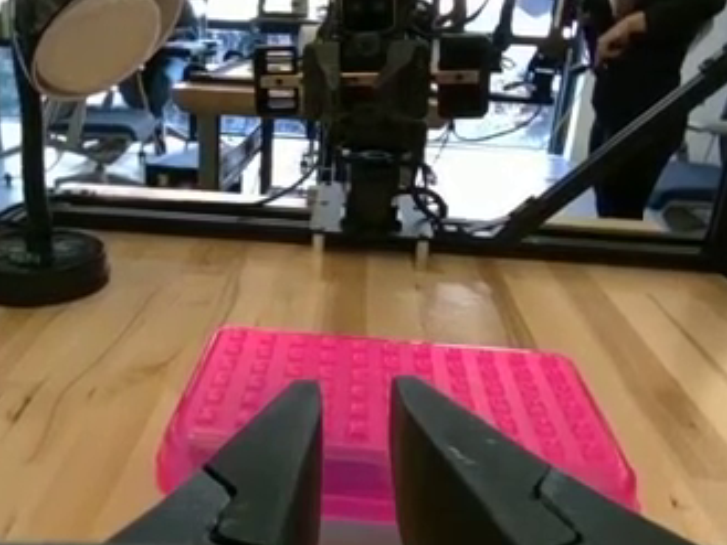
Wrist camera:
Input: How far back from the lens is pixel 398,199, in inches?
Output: About 30.9 inches.
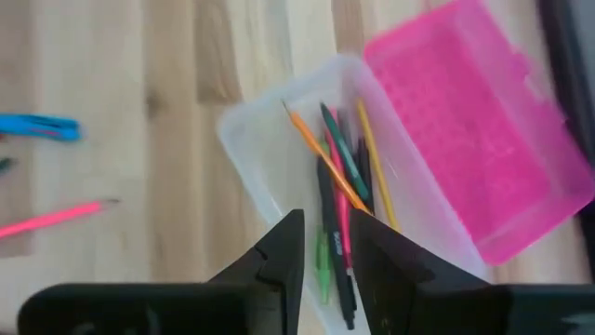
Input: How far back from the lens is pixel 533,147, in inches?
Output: About 11.3 inches.
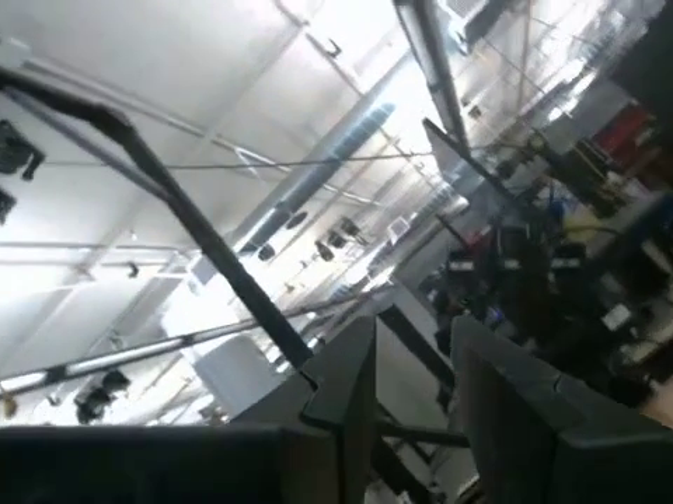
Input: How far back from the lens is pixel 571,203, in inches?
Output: About 57.6 inches.
